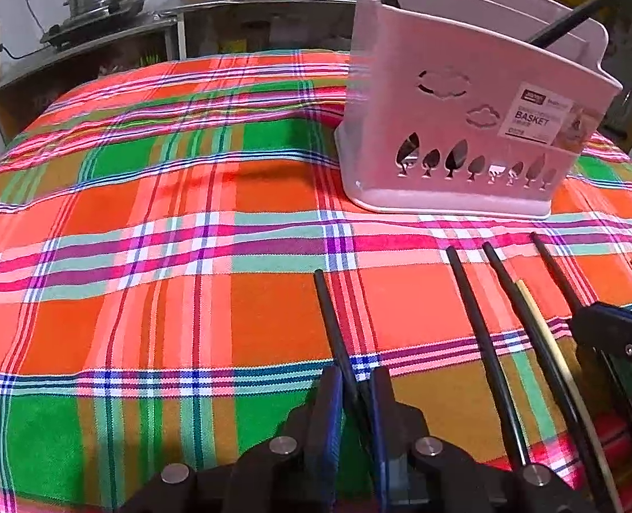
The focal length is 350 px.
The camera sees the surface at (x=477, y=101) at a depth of 14 cm.
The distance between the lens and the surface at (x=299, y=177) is 20 cm.
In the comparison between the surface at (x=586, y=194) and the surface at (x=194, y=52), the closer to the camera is the surface at (x=586, y=194).
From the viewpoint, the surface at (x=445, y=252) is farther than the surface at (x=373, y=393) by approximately 7 cm.
